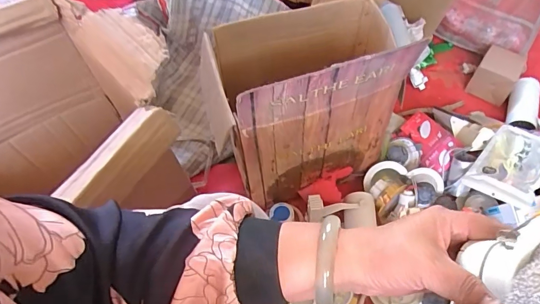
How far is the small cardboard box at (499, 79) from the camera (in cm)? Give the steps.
Edges: (511, 50), (483, 100)
Actual size ≈ 16.0 cm
Size in pixels = √((511 - 483)² + (100 - 50)²) = 57 px
Focal length ≈ 380 px
Depth = focal length × actual size / size in pixels = 380 × 16.0 / 57 = 106.7 cm
